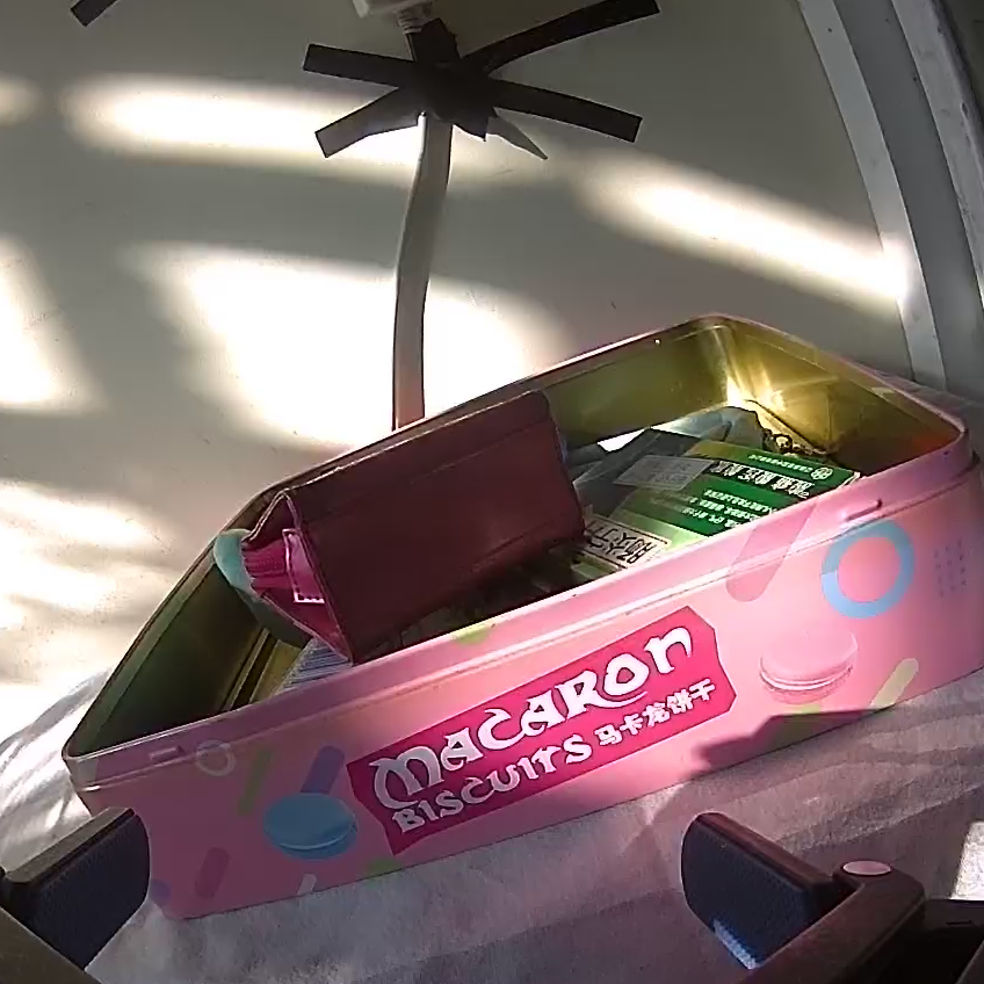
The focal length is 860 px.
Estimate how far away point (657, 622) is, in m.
0.209
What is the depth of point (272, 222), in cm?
47.0
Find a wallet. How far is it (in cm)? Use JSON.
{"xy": [376, 541], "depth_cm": 24.6}
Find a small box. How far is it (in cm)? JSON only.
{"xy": [762, 635], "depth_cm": 20.9}
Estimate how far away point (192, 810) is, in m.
0.247
